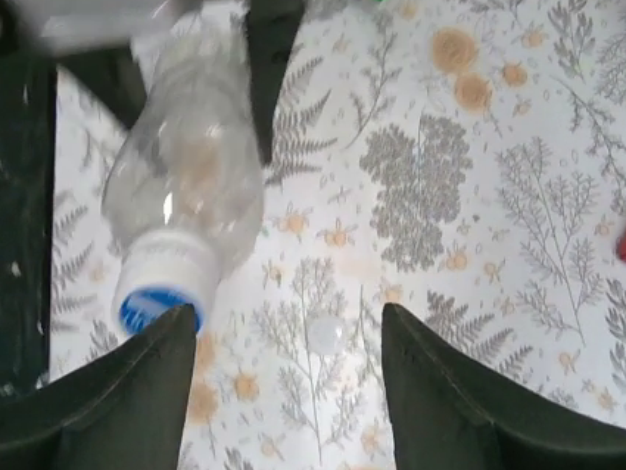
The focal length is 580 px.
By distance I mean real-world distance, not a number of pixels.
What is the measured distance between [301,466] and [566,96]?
36.5 centimetres

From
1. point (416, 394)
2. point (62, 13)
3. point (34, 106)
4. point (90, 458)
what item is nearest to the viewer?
point (90, 458)

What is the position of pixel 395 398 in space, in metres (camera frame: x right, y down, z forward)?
(0.018, 0.037, 0.130)

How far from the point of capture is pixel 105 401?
84 mm

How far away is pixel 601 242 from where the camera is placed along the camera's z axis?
0.463 metres

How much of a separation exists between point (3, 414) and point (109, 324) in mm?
388

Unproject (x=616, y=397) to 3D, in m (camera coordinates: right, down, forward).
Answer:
(0.230, 0.123, 0.441)

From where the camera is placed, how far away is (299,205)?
0.465m

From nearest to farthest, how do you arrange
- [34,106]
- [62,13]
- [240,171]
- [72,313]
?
[62,13]
[240,171]
[72,313]
[34,106]

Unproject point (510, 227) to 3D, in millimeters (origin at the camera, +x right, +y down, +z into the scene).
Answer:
(156, -6, 464)

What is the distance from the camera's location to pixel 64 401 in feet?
0.273

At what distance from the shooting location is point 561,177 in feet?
1.552

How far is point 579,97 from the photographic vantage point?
0.486m

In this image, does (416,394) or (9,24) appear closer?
(416,394)

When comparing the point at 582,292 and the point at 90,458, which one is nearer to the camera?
the point at 90,458

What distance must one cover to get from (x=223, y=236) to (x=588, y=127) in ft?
1.299

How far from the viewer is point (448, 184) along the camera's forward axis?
1.543 ft

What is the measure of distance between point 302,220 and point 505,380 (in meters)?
0.370

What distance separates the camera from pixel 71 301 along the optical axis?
1.470 ft

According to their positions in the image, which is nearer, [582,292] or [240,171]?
[240,171]

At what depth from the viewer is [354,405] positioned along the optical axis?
437 mm

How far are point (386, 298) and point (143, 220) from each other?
0.296 m

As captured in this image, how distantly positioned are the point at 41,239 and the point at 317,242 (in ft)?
0.732
